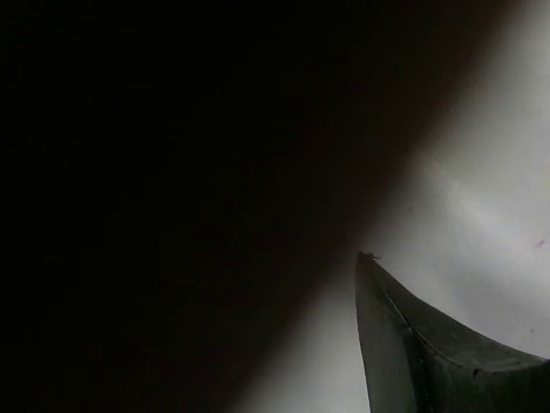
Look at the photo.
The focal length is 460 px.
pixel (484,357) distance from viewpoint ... 6.8 cm
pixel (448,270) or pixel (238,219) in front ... Pixel (448,270)
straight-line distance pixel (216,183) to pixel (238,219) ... 2.4 cm
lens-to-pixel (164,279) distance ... 25.7 cm
